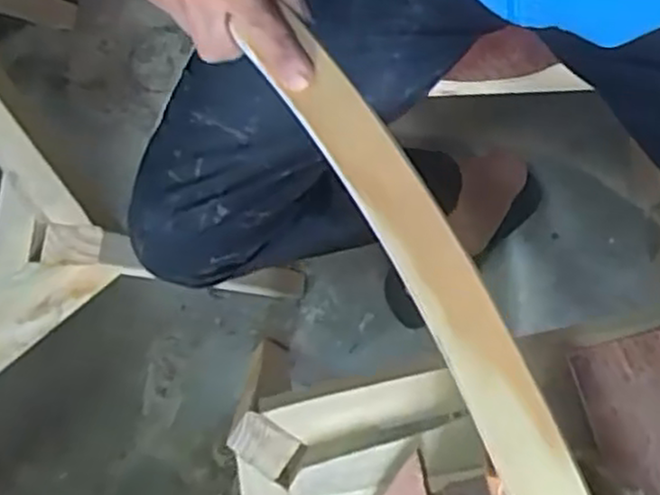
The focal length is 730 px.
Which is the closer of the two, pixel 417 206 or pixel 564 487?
pixel 564 487

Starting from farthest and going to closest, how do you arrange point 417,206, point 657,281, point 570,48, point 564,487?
point 657,281
point 570,48
point 417,206
point 564,487

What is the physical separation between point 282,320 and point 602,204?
1.527ft

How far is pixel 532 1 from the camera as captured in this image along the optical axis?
14.90 inches

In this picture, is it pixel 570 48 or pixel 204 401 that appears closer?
pixel 570 48

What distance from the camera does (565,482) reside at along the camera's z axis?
372mm

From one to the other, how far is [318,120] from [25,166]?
35.7 centimetres

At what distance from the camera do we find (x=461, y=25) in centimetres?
56.7

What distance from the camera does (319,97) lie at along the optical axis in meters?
0.435

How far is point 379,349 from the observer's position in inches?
39.10

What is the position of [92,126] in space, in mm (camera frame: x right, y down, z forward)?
(-341, -182, 1094)

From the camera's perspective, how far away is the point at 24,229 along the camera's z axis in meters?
0.679

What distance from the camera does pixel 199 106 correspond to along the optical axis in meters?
0.569

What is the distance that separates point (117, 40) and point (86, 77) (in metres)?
0.080

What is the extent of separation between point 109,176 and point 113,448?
36.2 cm

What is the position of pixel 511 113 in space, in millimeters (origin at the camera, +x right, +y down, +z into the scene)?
(256, -189, 982)

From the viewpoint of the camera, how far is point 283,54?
0.429 metres

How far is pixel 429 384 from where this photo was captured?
2.012ft

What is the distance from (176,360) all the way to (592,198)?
0.609 meters

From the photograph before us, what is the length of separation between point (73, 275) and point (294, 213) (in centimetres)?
19.8

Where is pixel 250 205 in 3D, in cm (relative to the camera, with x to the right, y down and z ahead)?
(-6.1, -3.6, 59.3)

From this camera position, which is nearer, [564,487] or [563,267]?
[564,487]

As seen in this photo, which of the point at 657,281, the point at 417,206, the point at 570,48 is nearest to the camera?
the point at 417,206
